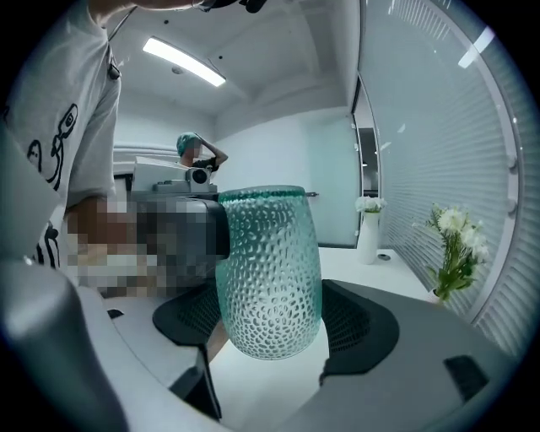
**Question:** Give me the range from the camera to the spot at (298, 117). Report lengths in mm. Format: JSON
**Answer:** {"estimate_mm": 1915}

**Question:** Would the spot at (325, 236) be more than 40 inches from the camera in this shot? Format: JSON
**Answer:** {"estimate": true}

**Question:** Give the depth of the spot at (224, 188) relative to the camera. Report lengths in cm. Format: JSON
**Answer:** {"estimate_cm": 293.1}

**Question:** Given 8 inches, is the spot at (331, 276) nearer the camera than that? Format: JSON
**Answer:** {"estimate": false}

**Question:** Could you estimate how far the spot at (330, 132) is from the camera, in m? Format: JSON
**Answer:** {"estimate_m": 1.751}

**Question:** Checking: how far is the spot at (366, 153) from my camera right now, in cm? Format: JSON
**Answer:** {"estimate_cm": 174.9}

